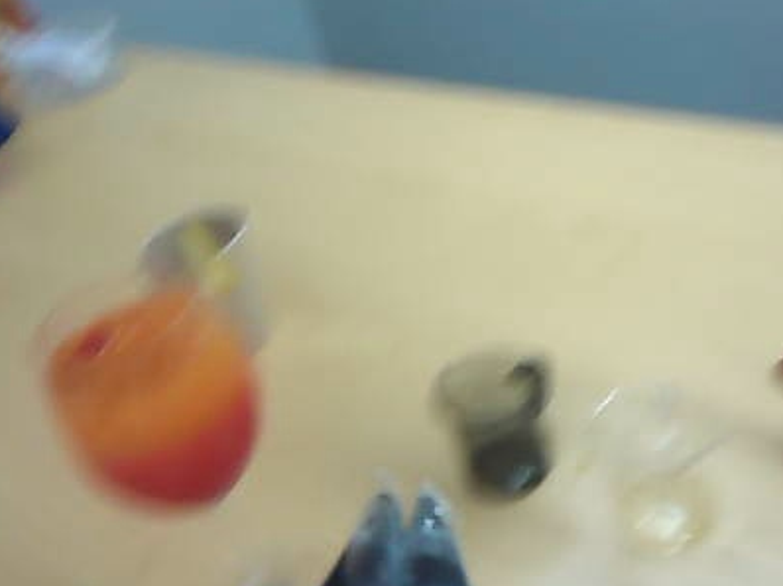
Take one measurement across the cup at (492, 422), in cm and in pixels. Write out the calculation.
Physical size ≈ 7.7 cm
Opposite edges: (492, 351), (492, 494)
Apparent size = 494 − 351 = 143 px
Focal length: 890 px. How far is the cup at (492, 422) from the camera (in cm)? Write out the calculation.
Depth = focal length × physical size / apparent size = 890 × 7.7 / 143 = 47.9 cm
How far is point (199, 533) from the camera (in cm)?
51.0
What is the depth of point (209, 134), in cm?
101.6
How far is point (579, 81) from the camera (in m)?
2.06
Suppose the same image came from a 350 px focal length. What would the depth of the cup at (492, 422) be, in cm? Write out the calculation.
Depth = focal length × physical size / apparent size = 350 × 7.7 / 143 = 18.8 cm
